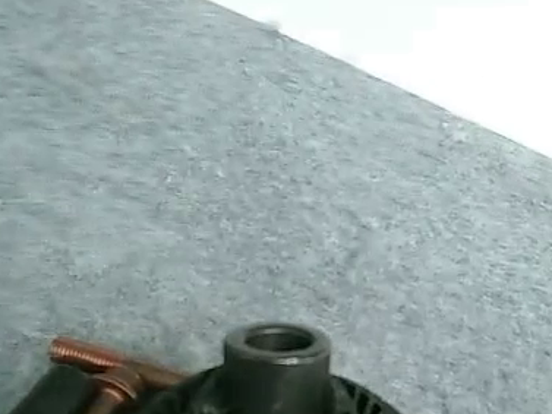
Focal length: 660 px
true distance the surface at (x=324, y=275) to the surface at (x=513, y=405)	10.1 cm
distance from the surface at (x=3, y=40) to the surface at (x=498, y=258)	31.1 cm
the surface at (x=498, y=258) range from camera	34.9 cm
the surface at (x=292, y=89) depth value	44.1 cm
the surface at (x=292, y=89) to the surface at (x=308, y=312) straight line	19.9 cm
closer to camera (the surface at (x=308, y=312) vs the surface at (x=3, y=40))	the surface at (x=308, y=312)
the surface at (x=196, y=76) observed depth	42.6 cm
